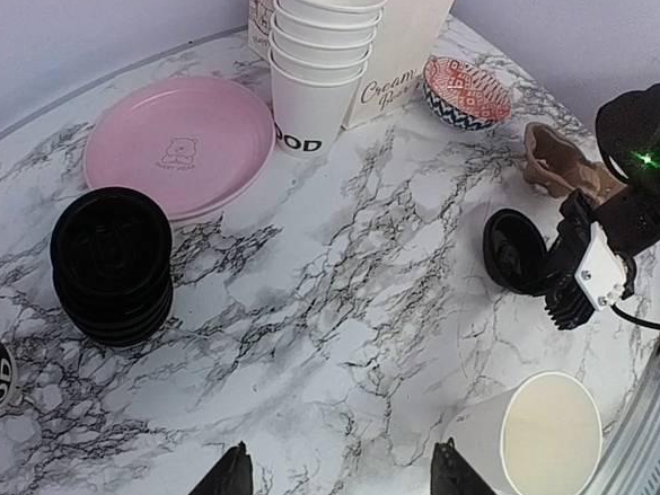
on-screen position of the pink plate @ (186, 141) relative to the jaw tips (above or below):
Above.
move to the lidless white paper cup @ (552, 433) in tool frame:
0.157 m right, then 0.121 m down, then 0.098 m forward.
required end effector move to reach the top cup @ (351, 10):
0.008 m right, then 0.157 m up, then 0.221 m forward.
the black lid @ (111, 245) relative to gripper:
0.161 m left, then 0.003 m up, then 0.158 m forward.
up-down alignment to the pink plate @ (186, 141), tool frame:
0.055 m up.
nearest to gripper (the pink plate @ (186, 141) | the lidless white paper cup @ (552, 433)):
The lidless white paper cup.
